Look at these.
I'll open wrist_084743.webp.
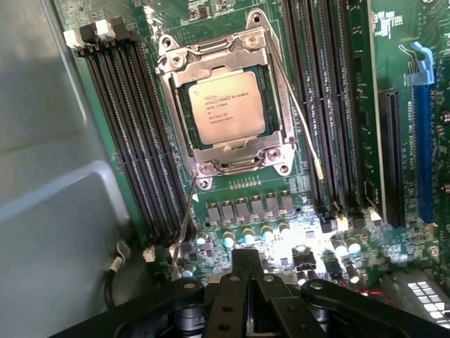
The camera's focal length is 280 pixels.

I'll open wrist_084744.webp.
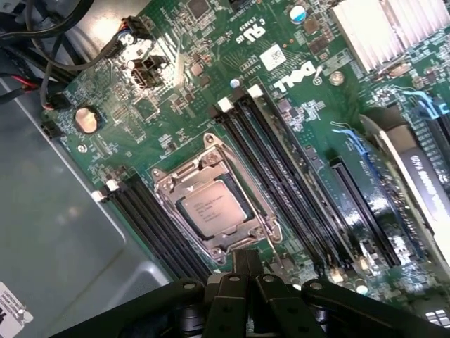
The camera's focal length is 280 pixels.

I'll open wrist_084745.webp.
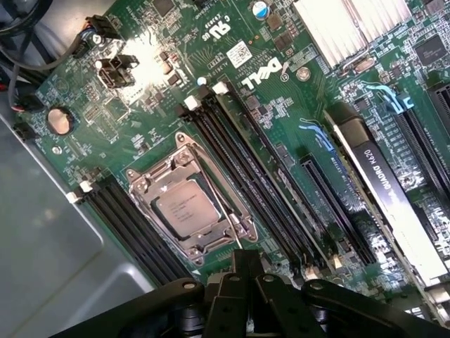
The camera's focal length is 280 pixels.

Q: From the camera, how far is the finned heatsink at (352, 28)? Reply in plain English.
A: It's 15cm away.
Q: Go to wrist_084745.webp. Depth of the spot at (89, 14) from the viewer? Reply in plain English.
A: Approximately 20cm.
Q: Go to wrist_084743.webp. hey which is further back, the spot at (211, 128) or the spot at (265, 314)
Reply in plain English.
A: The spot at (211, 128) lies farther out.
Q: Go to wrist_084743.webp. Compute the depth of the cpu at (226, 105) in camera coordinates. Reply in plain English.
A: Somewhere near 17cm.
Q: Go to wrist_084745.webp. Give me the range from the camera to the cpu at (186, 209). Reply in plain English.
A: I'd estimate 21cm.
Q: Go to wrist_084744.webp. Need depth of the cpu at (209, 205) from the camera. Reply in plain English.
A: 22cm or so.
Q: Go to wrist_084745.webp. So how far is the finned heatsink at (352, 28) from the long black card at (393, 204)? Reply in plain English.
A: approx 10cm
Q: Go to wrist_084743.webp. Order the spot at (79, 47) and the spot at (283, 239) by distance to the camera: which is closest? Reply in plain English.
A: The spot at (79, 47) is closer to the camera.
